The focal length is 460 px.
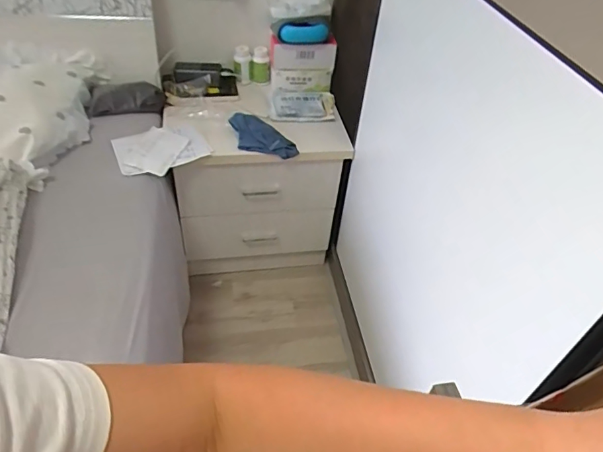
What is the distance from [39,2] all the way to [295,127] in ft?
2.192

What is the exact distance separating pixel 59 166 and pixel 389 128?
79.3 centimetres

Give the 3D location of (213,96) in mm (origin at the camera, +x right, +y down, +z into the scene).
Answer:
(-245, -361, 1285)

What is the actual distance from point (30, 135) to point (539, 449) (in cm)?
102.4

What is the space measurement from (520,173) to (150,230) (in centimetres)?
99.6

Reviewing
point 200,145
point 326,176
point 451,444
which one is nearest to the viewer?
point 451,444

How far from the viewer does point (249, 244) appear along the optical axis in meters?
1.387

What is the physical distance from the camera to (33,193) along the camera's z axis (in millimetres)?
1005

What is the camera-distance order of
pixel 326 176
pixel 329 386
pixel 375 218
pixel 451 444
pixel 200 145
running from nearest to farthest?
pixel 451 444, pixel 329 386, pixel 200 145, pixel 326 176, pixel 375 218

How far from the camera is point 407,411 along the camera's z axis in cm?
26.4

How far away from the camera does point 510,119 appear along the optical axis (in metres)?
1.207

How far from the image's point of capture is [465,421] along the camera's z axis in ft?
0.817

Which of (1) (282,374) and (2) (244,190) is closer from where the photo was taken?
(1) (282,374)

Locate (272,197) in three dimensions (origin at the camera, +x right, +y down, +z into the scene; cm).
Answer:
(-7.8, -7.8, 125.1)

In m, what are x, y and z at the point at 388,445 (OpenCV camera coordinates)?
(0.049, 0.123, 0.258)

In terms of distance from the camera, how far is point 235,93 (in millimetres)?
1302

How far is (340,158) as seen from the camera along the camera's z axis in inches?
47.30

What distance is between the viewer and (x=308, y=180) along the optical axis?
48.55 inches

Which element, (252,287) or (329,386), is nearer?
(329,386)

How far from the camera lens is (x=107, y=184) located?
1.048 meters

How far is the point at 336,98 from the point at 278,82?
0.188 m

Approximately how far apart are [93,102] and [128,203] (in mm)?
306

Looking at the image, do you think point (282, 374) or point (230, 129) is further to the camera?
point (230, 129)
